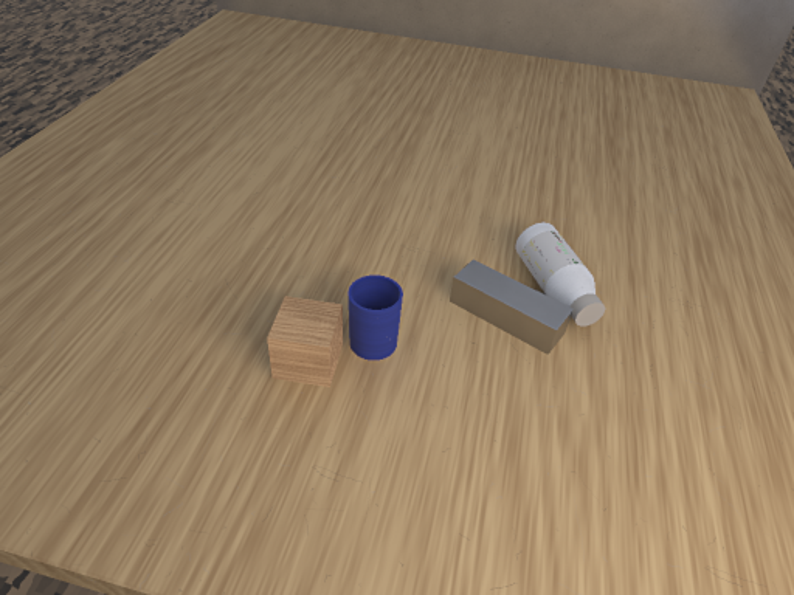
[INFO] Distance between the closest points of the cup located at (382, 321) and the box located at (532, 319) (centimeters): 7.1 centimetres
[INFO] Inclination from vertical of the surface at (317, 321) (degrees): 90°
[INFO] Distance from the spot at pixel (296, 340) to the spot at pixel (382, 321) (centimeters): 7.2 centimetres
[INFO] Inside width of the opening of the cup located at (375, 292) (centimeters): 4.1 centimetres
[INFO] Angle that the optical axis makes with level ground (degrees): 43°
